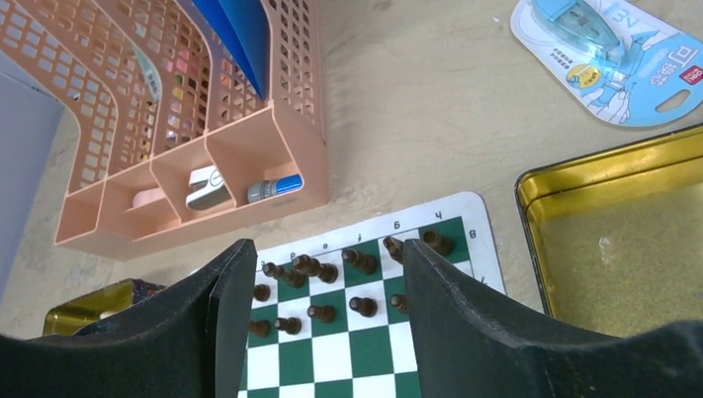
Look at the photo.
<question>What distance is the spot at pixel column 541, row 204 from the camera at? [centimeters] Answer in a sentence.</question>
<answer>The camera is separated from the spot at pixel column 541, row 204 by 30.7 cm.</answer>
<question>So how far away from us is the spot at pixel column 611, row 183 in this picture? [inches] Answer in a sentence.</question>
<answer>Along the camera's viewing axis, the spot at pixel column 611, row 183 is 11.5 in out.</answer>
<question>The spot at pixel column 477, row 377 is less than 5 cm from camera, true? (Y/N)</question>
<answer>N</answer>
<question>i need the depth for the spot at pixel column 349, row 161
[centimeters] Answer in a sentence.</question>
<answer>The estimated depth of the spot at pixel column 349, row 161 from the camera is 42.3 cm.</answer>
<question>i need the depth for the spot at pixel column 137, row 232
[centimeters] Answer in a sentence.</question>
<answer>Along the camera's viewing axis, the spot at pixel column 137, row 232 is 49.2 cm out.</answer>
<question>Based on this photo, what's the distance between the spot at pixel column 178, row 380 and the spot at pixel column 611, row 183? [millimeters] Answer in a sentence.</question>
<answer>The spot at pixel column 178, row 380 and the spot at pixel column 611, row 183 sit about 303 mm from each other.</answer>
